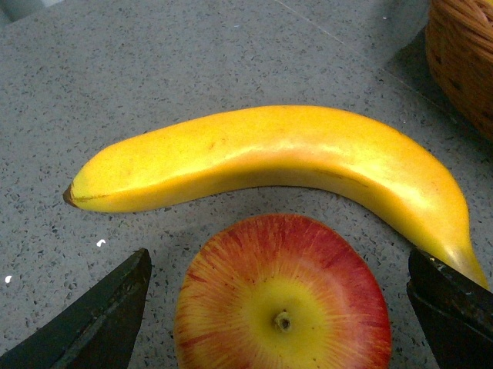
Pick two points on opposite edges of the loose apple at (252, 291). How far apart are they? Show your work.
Real size ~ 5.6 cm
Opposite edges: (180, 291), (380, 291)
Size in pixels = 380 - 180 = 200 px
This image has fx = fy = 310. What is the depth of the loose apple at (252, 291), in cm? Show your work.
Distance from the camera = focal length * real size / size in pixels = 310 * 5.6 / 200 = 8.7 cm
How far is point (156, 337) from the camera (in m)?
0.136
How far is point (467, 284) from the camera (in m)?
0.078
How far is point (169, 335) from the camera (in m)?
0.137
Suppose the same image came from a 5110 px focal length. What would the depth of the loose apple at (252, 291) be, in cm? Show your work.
Distance from the camera = focal length * real size / size in pixels = 5110 * 5.6 / 200 = 143.1 cm
